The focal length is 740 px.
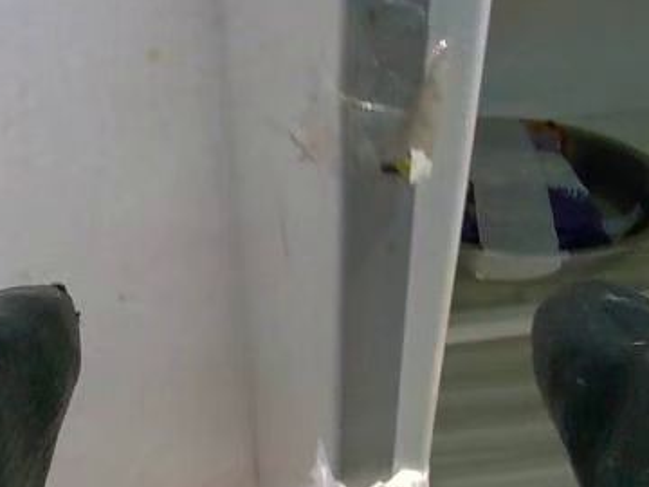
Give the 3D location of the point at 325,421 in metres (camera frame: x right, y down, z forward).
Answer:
(0.000, 0.056, 0.225)

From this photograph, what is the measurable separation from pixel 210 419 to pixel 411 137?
692 mm

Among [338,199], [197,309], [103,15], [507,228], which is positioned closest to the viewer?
[338,199]

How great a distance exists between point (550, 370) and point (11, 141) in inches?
23.83

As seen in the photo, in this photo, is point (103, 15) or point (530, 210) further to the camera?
point (103, 15)

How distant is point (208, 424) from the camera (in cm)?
81.1

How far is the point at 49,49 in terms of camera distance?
1.896 feet

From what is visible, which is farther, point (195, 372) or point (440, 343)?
point (195, 372)

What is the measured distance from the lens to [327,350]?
0.690 ft

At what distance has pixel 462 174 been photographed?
17.8cm

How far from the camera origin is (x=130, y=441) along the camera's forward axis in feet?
2.663

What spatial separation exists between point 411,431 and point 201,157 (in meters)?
0.452

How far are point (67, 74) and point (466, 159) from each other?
0.494m

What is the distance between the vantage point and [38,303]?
89 millimetres

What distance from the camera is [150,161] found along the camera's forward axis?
24.98 inches

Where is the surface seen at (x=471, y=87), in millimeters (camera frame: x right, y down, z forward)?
(32, -34, 166)

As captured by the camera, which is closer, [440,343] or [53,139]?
[440,343]

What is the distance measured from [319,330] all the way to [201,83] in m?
0.429

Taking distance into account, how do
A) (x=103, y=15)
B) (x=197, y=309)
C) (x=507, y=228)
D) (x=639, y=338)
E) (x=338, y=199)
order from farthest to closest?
(x=197, y=309), (x=103, y=15), (x=507, y=228), (x=338, y=199), (x=639, y=338)

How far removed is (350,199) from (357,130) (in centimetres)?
1.7

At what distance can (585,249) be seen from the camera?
34.2 cm

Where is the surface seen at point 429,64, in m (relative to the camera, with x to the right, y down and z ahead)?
(0.022, -0.038, 0.162)

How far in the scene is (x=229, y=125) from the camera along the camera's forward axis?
2.025ft
